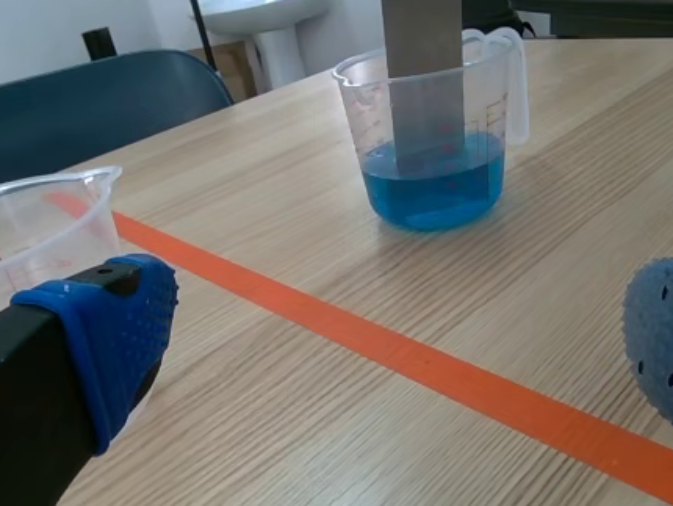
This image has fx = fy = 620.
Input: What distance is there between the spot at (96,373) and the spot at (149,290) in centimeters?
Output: 2.0 cm
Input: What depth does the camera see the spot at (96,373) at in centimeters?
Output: 9.3 cm
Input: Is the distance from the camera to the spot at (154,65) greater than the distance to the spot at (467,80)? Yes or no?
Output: yes
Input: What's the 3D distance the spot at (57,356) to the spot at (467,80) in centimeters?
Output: 25.0 cm
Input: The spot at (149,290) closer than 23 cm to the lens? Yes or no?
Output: yes
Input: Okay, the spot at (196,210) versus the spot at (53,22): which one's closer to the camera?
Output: the spot at (196,210)
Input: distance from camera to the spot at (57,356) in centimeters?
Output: 8.6 cm
